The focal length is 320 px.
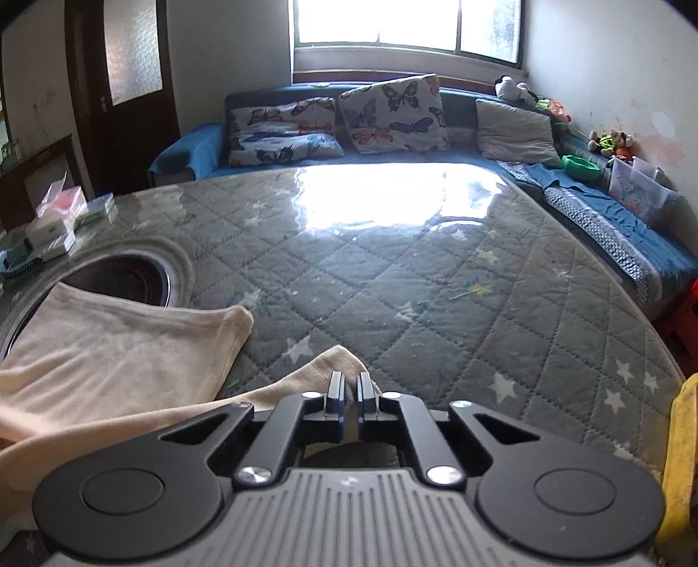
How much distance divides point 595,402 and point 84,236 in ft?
2.153

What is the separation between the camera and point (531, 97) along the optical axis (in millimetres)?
1664

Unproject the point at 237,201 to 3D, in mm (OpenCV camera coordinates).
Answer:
(-154, -140, 414)

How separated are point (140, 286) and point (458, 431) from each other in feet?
1.074

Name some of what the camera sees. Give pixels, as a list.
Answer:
- garment [336, 360]

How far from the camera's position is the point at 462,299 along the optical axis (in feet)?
0.870

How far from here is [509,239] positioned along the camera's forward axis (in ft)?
1.123

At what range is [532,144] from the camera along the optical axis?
164.6 cm

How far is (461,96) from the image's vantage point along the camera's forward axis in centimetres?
164.2

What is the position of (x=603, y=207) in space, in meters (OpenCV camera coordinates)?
(1.285, -0.485, 1.216)

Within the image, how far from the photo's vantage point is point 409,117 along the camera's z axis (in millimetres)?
1615

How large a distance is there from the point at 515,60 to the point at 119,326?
3.330m

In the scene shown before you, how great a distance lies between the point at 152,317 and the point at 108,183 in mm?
2562

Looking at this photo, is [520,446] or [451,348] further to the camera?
[451,348]

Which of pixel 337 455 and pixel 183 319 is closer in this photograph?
pixel 337 455

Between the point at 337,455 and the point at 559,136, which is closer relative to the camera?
the point at 337,455

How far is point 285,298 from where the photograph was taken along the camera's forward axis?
0.267 m

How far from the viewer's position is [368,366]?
0.216 meters
